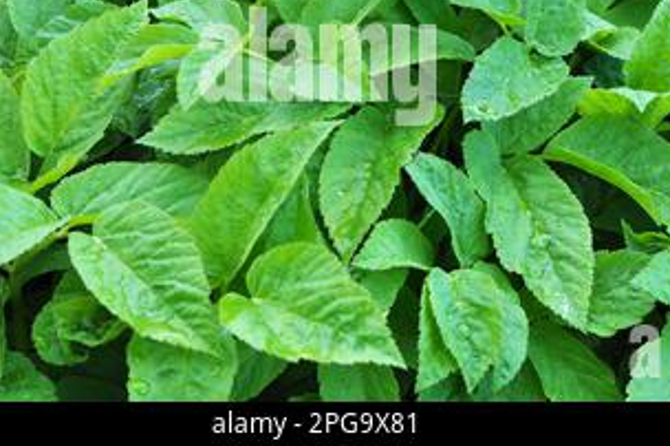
(1) What's the overall length of the pointed leaflet @ x=230, y=122 in cm? Digits only.
Solution: 6.5
